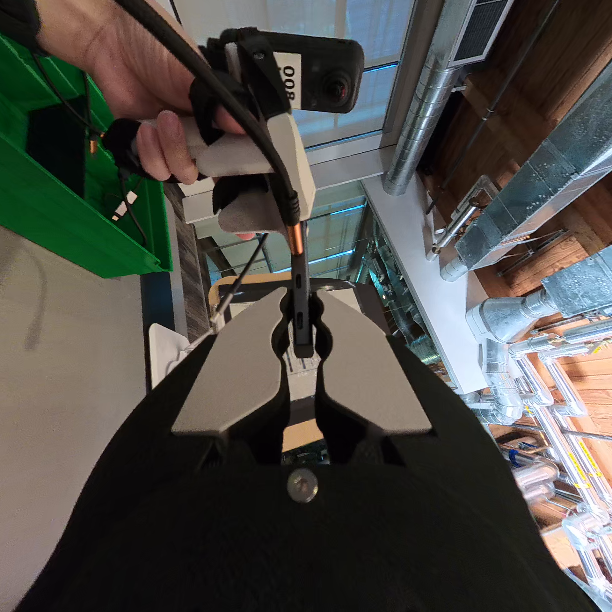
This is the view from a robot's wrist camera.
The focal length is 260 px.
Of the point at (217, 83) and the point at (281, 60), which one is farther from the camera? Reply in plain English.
Seen from the camera, of the point at (281, 60) and the point at (217, 83) the further one is the point at (281, 60).
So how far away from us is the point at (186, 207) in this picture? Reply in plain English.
The photo places the point at (186, 207) at a depth of 10.9 ft.
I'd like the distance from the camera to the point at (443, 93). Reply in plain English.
Relative to the camera, the point at (443, 93) sits at a depth of 7.5 ft.
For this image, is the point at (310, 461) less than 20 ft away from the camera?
Yep.
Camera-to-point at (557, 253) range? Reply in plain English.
The scene depth at the point at (557, 253) is 7.8 ft.
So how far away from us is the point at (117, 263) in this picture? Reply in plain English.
In camera coordinates, the point at (117, 263) has a depth of 1.2 ft.
